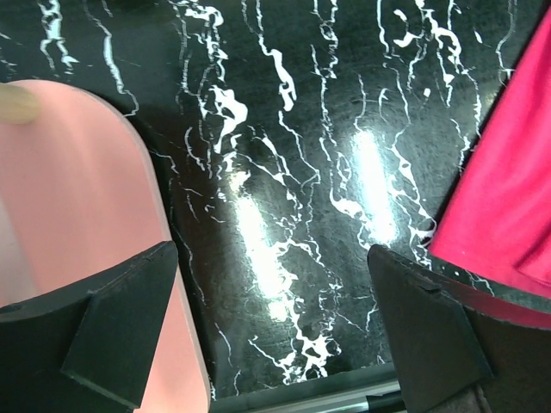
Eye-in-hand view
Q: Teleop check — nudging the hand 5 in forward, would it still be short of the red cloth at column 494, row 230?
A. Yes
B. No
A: B.
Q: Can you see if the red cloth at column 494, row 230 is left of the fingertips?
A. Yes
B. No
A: B.
